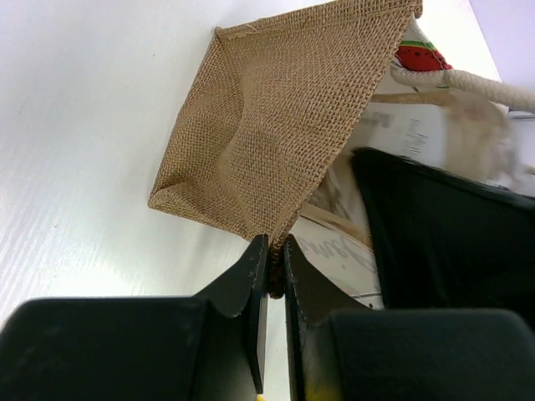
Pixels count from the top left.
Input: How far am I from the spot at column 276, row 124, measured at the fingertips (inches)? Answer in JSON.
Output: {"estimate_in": 2.1}
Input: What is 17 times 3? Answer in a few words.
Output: It's 51
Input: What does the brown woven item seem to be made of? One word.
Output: Burlap
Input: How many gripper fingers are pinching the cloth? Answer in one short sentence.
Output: Two gripper fingers are pinching the cloth.
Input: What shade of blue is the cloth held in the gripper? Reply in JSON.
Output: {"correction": "The cloth held in the gripper is brown, not blue."}
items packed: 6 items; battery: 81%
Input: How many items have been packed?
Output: 6 items
